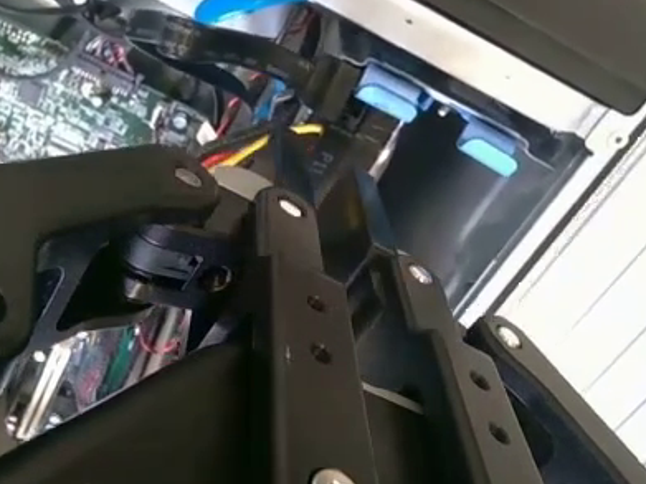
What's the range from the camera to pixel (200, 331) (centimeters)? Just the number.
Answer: 11
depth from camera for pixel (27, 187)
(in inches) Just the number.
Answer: 3
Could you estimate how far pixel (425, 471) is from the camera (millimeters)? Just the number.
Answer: 84
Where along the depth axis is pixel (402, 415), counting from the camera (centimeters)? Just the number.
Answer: 9
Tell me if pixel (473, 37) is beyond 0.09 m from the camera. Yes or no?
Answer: yes
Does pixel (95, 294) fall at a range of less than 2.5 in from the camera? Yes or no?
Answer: no
